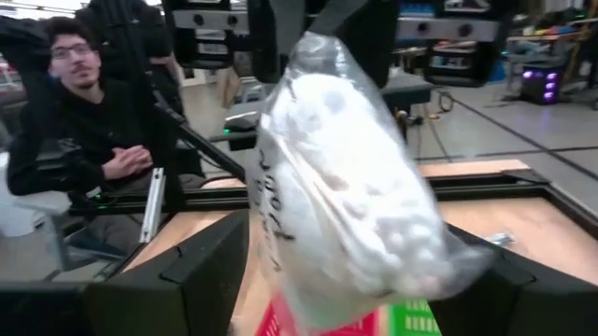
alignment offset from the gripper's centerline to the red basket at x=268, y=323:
4.2cm to the left, then 19.8cm down
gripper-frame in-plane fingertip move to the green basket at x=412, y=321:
11.1cm to the right, then 21.3cm down
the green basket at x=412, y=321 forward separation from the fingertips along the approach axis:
15.0cm
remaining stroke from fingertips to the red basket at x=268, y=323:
13.5cm
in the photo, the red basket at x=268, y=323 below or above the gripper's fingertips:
below
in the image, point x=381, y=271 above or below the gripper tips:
below
